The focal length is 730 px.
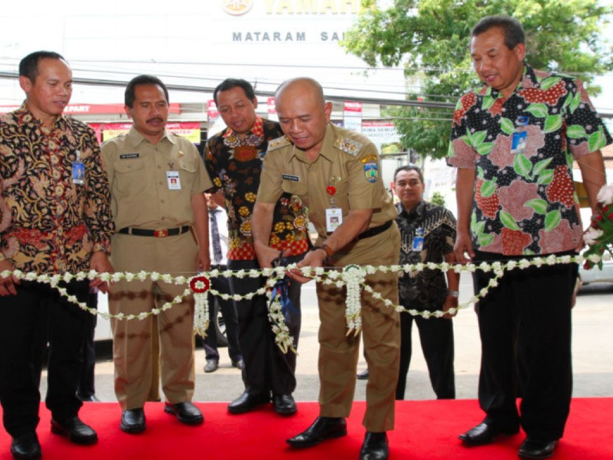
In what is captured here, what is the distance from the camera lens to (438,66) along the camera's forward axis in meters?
13.9

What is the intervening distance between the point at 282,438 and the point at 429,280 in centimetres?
160

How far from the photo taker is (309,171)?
313 cm

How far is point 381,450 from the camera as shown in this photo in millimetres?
2965

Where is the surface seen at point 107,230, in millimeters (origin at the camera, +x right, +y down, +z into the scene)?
(-921, 4, 3338)

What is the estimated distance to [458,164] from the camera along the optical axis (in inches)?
127

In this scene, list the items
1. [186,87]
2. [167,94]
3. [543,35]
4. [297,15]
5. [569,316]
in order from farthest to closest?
[297,15] > [543,35] > [186,87] > [167,94] > [569,316]

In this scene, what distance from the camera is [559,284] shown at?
2.98m

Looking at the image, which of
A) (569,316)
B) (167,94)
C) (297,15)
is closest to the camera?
(569,316)

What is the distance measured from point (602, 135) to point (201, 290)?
172 cm

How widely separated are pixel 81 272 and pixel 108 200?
527 millimetres

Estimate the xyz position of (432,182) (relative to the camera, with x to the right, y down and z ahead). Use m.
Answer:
(3.59, -1.35, 20.75)

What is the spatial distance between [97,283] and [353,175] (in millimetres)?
1232

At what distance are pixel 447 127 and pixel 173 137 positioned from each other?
1149cm

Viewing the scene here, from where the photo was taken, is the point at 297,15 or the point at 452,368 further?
the point at 297,15

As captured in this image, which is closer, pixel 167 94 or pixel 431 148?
pixel 167 94

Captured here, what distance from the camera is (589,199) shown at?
9.81ft

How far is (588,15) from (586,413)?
12.8 m

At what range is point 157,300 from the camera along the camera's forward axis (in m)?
3.65

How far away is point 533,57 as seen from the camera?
14434mm

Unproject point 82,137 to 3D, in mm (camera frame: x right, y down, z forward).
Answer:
(-1010, -416, 3254)

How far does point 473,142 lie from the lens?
10.3 feet
